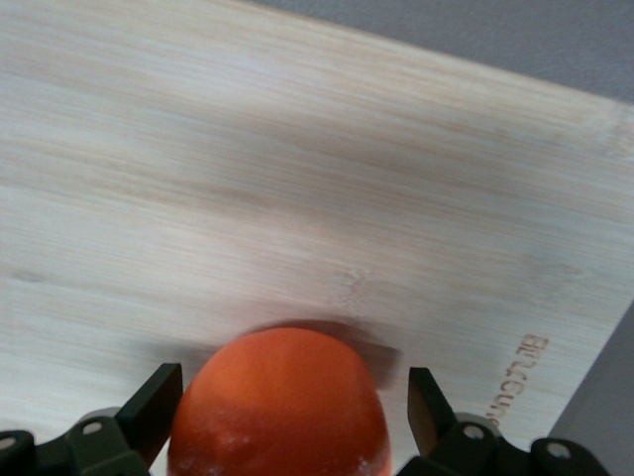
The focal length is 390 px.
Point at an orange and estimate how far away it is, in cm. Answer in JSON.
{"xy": [282, 404], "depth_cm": 11.6}
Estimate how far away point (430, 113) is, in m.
0.119
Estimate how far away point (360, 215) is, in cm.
13.2
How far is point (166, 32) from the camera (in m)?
0.113
